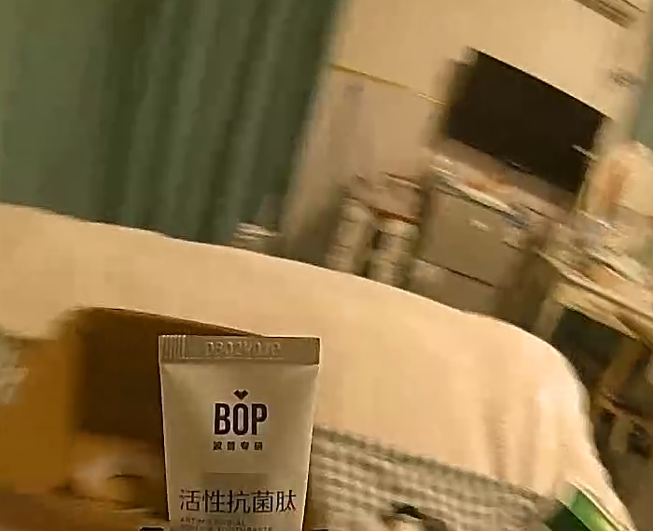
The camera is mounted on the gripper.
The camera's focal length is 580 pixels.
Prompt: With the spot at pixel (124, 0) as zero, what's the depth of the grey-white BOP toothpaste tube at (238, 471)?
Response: -2.17 m

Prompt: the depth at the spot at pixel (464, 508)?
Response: 0.63 m

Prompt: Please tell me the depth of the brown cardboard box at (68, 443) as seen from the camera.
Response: 0.53 m

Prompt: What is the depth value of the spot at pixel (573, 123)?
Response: 2.44 m

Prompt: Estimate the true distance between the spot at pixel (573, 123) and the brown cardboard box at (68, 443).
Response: 2.53 m

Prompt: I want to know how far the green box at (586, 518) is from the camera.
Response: 0.56 m

